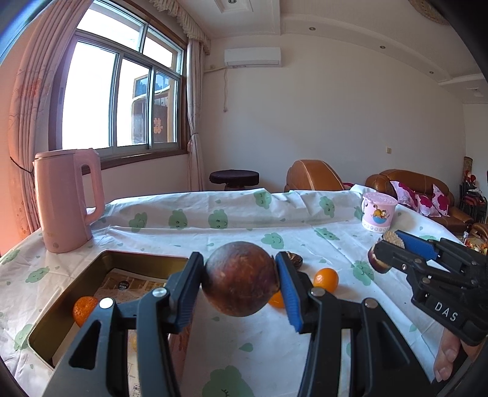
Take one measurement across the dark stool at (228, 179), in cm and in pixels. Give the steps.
Physical span ≈ 56.3 cm
Endpoints: (210, 180), (259, 178)
Span in pixels = √((259 − 210)² + (180 − 178)²) = 49 px
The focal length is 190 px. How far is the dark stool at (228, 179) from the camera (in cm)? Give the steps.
Depth = focal length × physical span ÷ span in pixels = 190 × 56.3 ÷ 49 = 218.3 cm
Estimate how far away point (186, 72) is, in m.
1.894
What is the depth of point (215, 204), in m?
0.433
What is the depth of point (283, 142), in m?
2.365
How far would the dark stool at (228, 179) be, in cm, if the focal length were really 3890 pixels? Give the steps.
Depth = focal length × physical span ÷ span in pixels = 3890 × 56.3 ÷ 49 = 4469.5 cm
